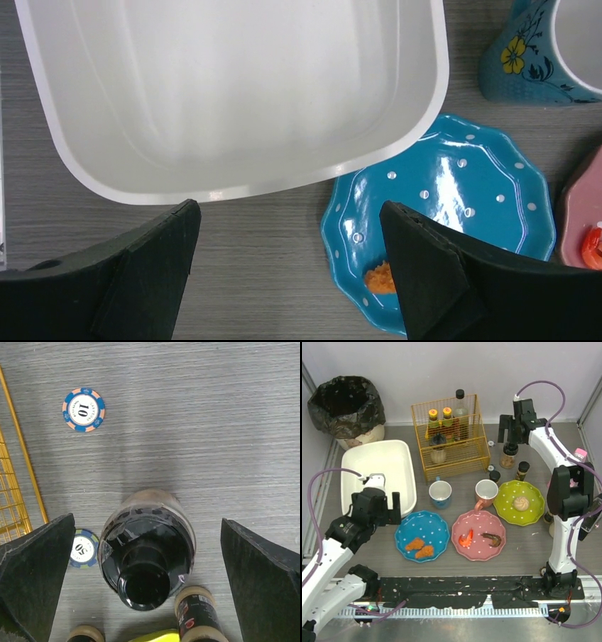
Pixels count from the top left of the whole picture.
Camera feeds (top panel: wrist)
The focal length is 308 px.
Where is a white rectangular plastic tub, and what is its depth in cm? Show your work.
Position in the image: (234, 188)
Edge pixels: (41, 102), (443, 102)
Size in pixels = 443 - 41 = 402 px
Physical size ~ 26.8 cm
Distance = focal length * physical size / size in pixels = 308 * 26.8 / 402 = 20.5 cm
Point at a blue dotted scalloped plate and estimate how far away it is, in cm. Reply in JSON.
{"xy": [454, 184], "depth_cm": 27.3}
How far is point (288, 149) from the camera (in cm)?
28.0
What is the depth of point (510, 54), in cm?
21.2
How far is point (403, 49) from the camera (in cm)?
24.1
